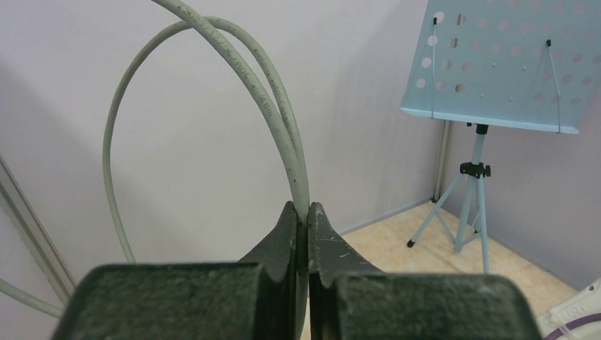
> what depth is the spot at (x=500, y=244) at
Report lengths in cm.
The camera is 94.9 cm from the spot at (x=500, y=244).
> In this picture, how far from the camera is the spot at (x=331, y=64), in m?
I'd say 0.817 m.
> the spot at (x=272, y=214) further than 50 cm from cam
yes
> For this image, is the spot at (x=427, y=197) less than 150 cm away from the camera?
yes
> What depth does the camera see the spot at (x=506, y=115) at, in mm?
I'd estimate 666 mm.
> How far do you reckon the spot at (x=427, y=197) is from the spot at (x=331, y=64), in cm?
Estimated: 69.4 cm.
